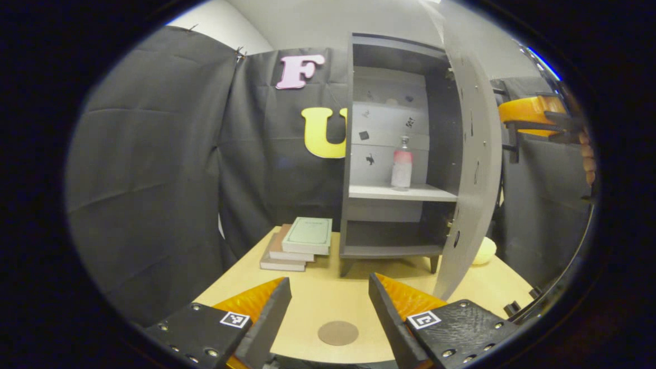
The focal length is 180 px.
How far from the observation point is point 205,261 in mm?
722

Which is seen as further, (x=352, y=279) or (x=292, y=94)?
(x=292, y=94)

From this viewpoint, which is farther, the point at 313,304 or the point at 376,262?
the point at 376,262

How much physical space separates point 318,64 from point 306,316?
1381 mm

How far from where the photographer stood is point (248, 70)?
2.912ft

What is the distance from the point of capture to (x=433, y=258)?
51.7 cm

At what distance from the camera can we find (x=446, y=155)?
555mm

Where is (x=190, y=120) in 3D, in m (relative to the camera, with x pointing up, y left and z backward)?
(0.379, 0.700, -0.651)

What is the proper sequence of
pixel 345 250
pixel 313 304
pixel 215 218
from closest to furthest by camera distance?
pixel 313 304
pixel 345 250
pixel 215 218

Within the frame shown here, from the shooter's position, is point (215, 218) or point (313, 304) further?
point (215, 218)

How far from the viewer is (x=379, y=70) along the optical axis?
2.221ft

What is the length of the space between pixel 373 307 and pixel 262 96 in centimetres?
124.7

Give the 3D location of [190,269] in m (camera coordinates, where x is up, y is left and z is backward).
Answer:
(-0.486, 0.711, -0.612)

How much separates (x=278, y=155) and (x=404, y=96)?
0.74 meters

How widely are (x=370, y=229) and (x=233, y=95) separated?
3.730 ft

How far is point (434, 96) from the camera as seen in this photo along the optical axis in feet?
1.94

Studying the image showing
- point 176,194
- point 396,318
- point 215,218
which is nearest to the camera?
point 396,318

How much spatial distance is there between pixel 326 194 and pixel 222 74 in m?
1.10

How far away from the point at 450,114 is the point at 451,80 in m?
0.16

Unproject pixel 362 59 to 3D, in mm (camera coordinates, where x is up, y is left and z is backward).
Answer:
(628, -148, -596)

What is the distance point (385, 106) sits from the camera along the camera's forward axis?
709mm

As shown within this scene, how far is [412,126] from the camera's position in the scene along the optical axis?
70.9cm

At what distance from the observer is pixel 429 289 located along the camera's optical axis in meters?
0.45
